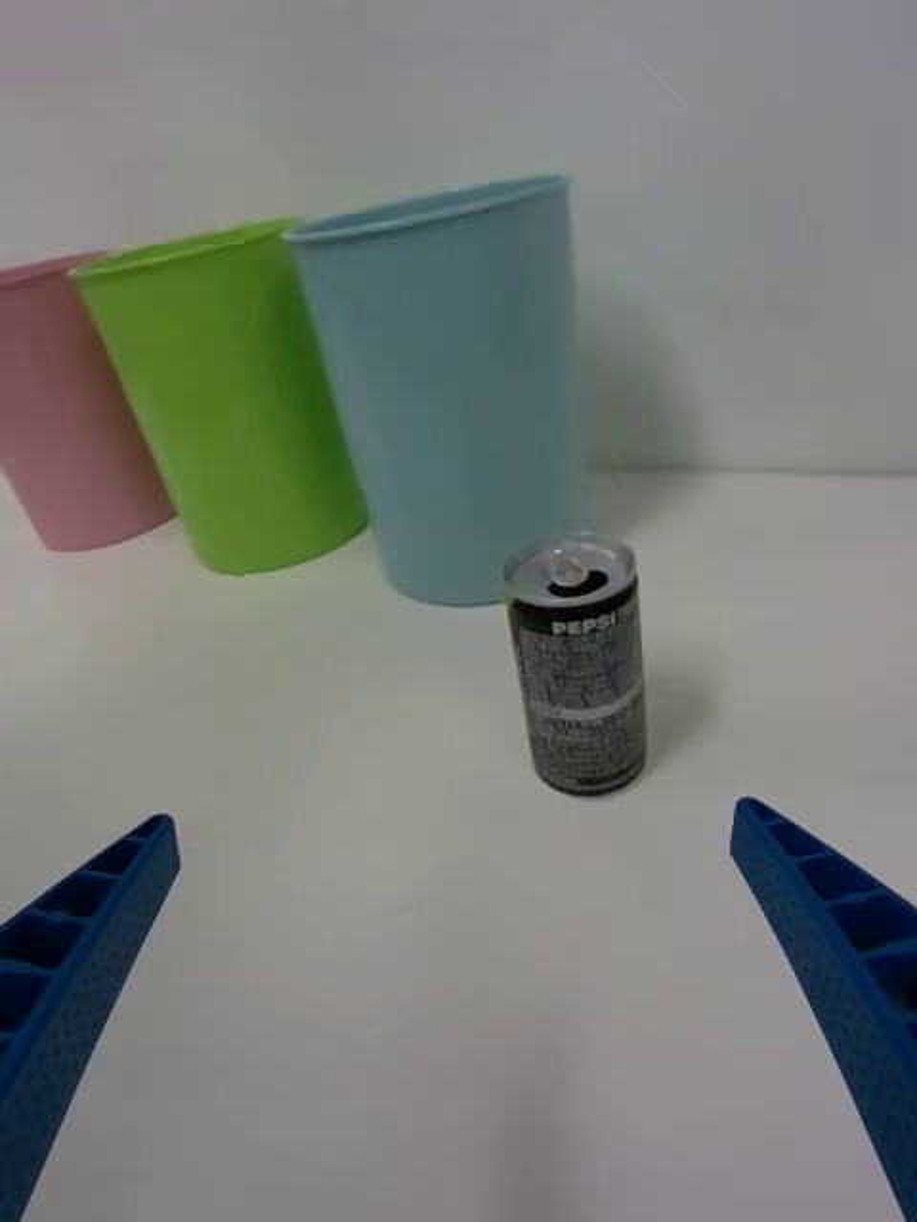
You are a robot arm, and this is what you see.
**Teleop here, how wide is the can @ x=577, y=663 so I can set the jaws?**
Approx. 49 mm.

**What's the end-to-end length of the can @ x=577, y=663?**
Approx. 110 mm.

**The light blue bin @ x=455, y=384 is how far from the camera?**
Approx. 396 mm.

